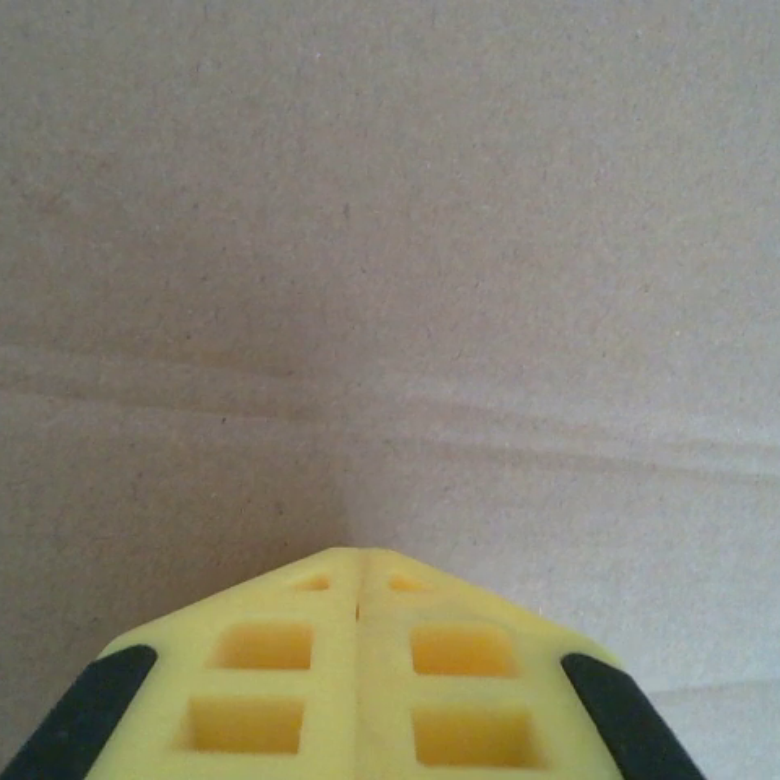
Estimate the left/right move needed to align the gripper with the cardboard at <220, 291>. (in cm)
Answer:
From here, 1.9 centimetres left.
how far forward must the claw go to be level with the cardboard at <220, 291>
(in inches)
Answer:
0.5 inches along the approach axis.
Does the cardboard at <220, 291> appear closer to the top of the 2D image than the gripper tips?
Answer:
Yes.
